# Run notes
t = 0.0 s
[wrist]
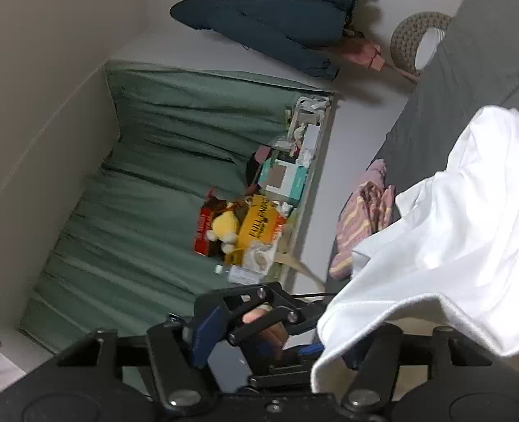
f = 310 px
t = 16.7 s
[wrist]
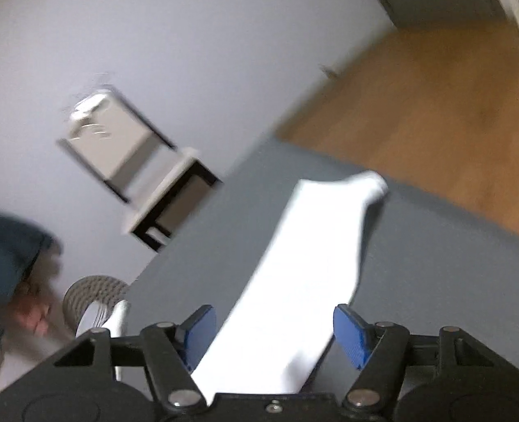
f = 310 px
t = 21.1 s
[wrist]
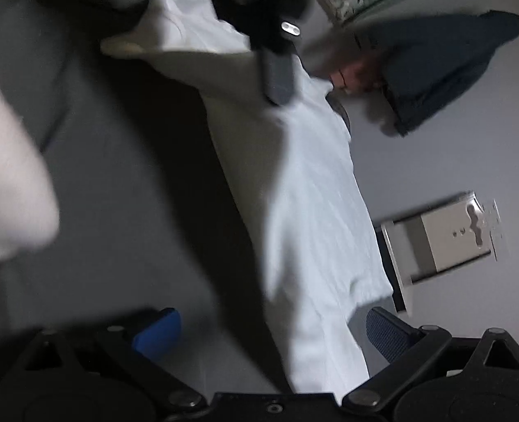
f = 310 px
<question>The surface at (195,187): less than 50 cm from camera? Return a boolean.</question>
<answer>true</answer>
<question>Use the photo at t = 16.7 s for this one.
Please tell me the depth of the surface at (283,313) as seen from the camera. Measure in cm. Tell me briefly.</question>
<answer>About 20 cm from the camera.</answer>
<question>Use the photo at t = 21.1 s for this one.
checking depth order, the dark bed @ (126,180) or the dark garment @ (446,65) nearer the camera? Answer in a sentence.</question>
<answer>The dark bed is in front.</answer>
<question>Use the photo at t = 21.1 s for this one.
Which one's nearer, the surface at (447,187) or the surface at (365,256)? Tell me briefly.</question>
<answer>Closer: the surface at (365,256)</answer>
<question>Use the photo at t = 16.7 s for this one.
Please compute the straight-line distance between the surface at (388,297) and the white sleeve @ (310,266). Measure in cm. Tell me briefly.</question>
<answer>Estimated: 7 cm.</answer>
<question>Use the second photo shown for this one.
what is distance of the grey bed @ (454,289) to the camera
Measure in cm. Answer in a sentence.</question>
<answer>It's about 13 cm away.</answer>
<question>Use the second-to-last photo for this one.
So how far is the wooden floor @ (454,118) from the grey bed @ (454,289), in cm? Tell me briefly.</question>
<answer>Looks like 121 cm.</answer>
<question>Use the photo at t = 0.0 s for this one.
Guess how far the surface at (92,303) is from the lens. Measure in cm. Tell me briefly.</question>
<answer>Around 145 cm.</answer>
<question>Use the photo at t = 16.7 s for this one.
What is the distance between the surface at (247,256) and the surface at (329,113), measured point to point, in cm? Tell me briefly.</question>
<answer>Roughly 160 cm in a straight line.</answer>
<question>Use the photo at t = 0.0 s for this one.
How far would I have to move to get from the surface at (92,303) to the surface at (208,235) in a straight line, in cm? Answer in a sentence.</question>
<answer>My estimate is 77 cm.</answer>
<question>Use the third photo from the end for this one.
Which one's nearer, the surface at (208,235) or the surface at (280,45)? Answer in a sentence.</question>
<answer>The closer one is the surface at (280,45).</answer>
